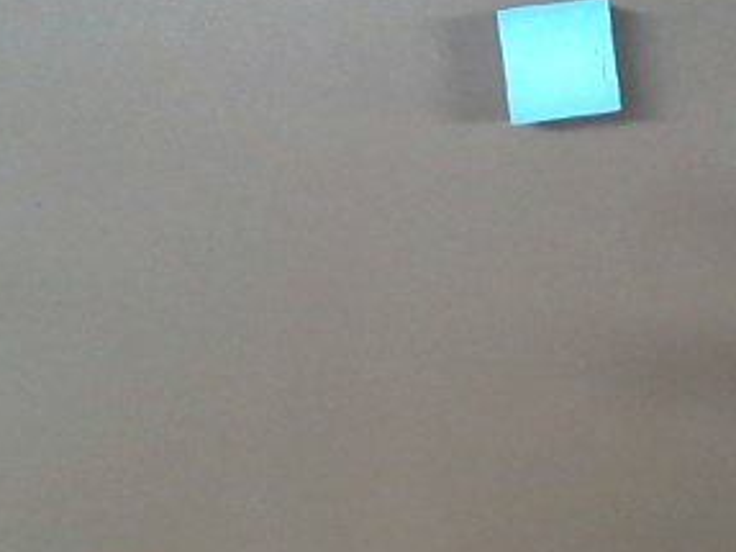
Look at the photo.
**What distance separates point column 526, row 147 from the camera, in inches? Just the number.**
23

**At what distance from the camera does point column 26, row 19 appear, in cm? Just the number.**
62

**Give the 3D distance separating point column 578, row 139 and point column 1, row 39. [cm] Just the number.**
35

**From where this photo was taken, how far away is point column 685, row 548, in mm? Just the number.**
614

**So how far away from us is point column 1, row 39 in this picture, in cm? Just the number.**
63

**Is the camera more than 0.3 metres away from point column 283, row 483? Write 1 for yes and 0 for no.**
1

